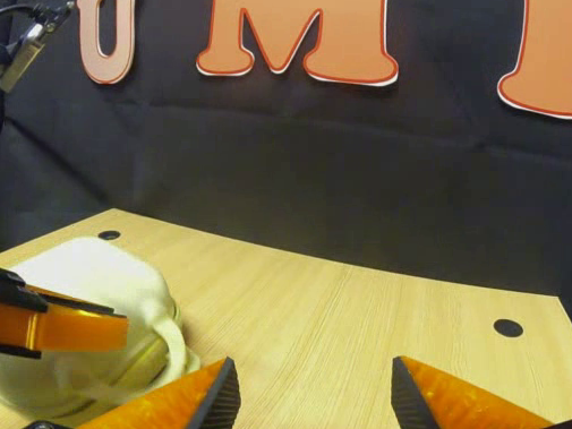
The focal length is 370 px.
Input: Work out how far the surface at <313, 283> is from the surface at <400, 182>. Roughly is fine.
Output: My estimate is 0.25 m.
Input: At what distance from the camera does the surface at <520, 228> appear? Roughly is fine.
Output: 0.53 m, roughly.
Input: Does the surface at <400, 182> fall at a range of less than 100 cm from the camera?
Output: yes
